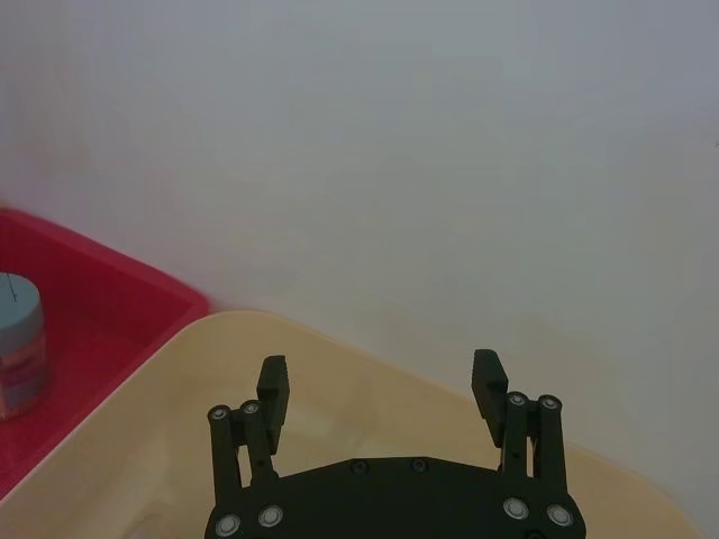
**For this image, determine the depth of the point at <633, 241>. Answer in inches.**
Around 7.3 inches.

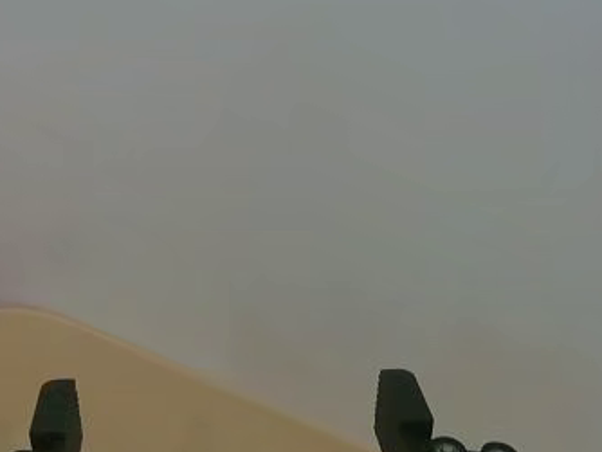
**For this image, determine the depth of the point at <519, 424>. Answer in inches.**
Around 9.9 inches.

